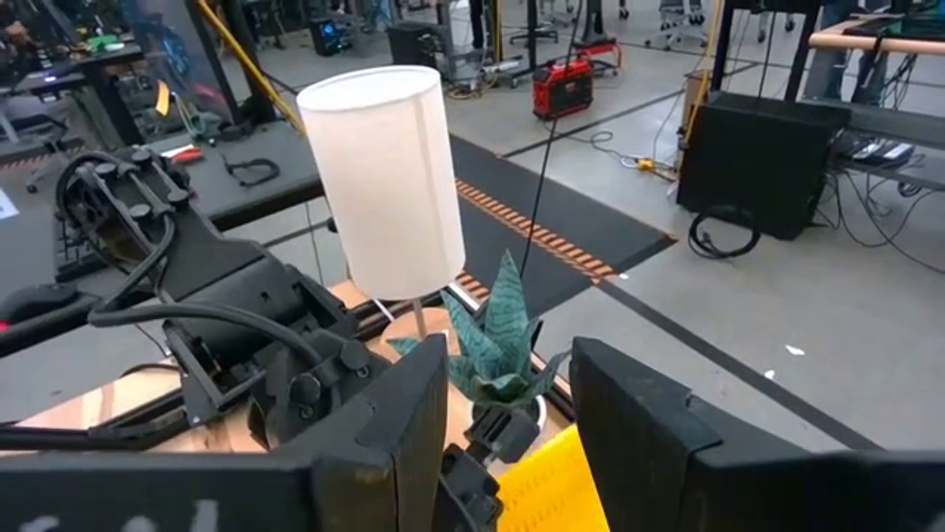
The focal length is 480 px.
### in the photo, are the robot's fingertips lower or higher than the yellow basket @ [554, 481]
higher

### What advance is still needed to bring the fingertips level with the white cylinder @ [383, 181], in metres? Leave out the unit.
0.417

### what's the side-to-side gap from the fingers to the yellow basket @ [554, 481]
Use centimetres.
right by 5.7

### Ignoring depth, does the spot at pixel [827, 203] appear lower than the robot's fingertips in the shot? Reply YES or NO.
NO

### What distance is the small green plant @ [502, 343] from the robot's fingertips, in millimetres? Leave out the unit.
428

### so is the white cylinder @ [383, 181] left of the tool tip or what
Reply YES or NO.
YES

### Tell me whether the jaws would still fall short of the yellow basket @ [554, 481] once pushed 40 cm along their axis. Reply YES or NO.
NO

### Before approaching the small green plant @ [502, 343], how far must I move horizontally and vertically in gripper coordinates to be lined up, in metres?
right by 0.026 and down by 0.207

